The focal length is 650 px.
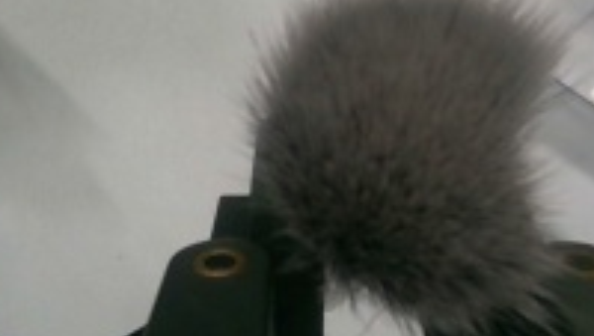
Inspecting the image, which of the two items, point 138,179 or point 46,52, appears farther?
point 46,52

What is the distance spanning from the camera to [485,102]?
0.242 ft

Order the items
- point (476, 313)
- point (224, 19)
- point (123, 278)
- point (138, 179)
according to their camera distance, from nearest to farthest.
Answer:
1. point (476, 313)
2. point (123, 278)
3. point (138, 179)
4. point (224, 19)

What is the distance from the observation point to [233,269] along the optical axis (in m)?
0.077

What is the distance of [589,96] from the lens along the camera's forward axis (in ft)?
0.799

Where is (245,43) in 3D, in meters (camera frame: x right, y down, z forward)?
(-0.023, -0.056, 0.285)

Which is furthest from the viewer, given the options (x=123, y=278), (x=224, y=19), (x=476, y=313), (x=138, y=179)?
(x=224, y=19)

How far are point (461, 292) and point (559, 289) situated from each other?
1.2cm

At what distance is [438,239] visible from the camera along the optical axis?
0.070 meters

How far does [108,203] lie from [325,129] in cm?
19.7

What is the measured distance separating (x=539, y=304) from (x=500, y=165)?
0.051 ft

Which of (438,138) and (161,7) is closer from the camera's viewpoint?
(438,138)

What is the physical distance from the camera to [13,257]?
25.0cm

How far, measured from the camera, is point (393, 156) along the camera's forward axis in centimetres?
7.2

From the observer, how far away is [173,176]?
0.842ft

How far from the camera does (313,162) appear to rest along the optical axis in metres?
0.075

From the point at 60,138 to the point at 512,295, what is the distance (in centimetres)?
24.1

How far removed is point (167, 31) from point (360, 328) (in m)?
0.162

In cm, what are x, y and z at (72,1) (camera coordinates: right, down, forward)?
(-11.1, -8.3, 31.6)

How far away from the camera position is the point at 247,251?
0.264 ft

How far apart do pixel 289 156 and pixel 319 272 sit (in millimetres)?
14

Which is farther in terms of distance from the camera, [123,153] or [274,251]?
[123,153]

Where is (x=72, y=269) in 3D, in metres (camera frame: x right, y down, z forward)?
(-0.084, 0.037, 0.243)
